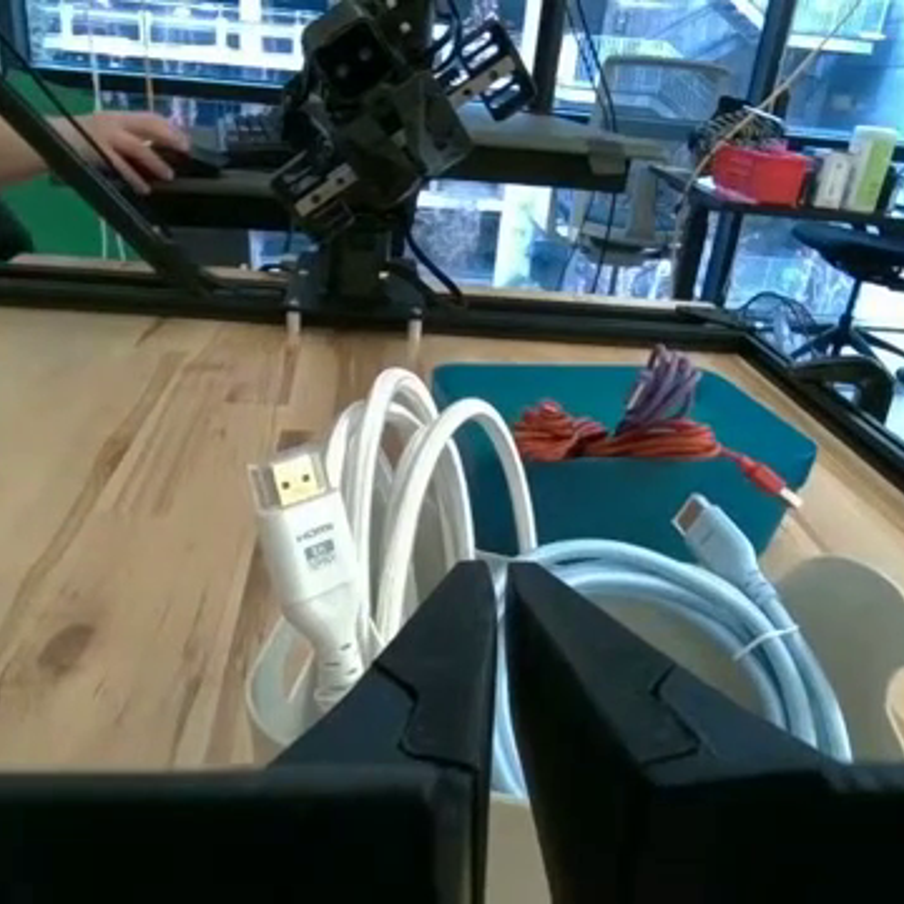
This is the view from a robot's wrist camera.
> Distance the end effector must still advance to come level with the blue bin at (601,498) in mm?
Around 250 millimeters to go.
> sideways move needed to align with the blue bin at (601,498) in mm?
Around 68 millimeters right.
